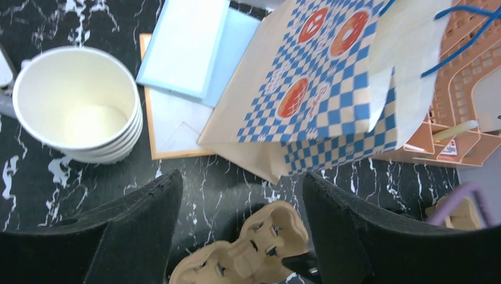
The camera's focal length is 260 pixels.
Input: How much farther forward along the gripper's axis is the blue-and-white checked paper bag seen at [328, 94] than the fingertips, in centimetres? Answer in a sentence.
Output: The approach depth from the fingertips to the blue-and-white checked paper bag is about 8.7 cm.
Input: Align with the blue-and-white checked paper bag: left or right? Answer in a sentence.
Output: Relative to my fingers, the blue-and-white checked paper bag is on my right.
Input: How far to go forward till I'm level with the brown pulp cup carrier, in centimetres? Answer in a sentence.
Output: The along-axis distance from the fingertips to the brown pulp cup carrier works out to 1.9 cm.
